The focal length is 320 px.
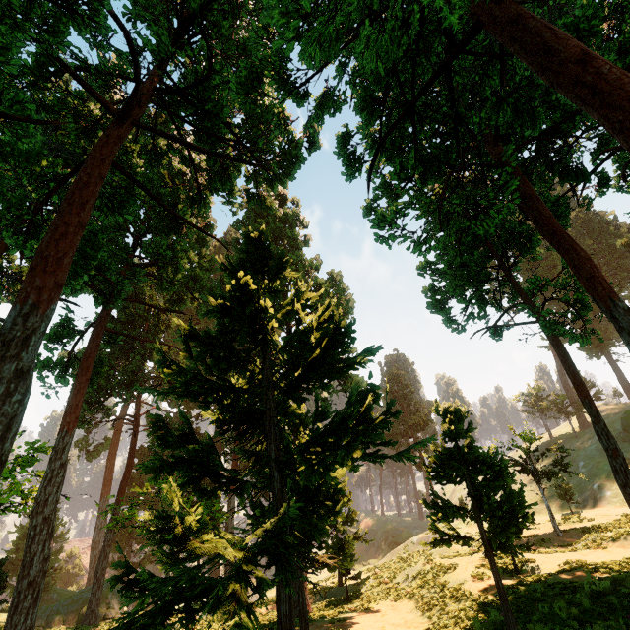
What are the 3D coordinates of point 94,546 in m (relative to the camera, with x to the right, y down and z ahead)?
(-28.15, 29.53, 40.12)

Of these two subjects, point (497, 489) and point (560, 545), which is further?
point (560, 545)

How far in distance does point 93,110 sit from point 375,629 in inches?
1229

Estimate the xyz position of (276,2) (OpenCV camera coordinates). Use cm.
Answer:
(-48, -385, 388)

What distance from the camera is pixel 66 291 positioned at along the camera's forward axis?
12062mm

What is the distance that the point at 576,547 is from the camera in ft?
58.1

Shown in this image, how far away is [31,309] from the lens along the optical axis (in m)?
6.39

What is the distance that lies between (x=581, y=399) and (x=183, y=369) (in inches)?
678

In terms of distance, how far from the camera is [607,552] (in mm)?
14477

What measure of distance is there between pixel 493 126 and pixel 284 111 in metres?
9.65

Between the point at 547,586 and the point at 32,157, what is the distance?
73.7 ft

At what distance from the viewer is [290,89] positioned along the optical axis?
9.02 meters

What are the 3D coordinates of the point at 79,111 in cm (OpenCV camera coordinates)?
(-1027, -885, 1372)

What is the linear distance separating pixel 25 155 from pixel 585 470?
56699mm

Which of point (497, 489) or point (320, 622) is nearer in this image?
point (497, 489)

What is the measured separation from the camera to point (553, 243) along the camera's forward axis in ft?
32.9

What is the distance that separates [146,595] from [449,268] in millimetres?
16866

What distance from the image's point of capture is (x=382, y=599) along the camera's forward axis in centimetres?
1600

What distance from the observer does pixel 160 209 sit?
1798 centimetres

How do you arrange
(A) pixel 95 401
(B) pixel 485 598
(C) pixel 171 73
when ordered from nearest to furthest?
1. (B) pixel 485 598
2. (C) pixel 171 73
3. (A) pixel 95 401

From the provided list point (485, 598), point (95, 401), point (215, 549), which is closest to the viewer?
point (215, 549)

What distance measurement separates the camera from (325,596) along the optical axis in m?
23.6

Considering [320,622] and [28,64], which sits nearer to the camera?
[28,64]
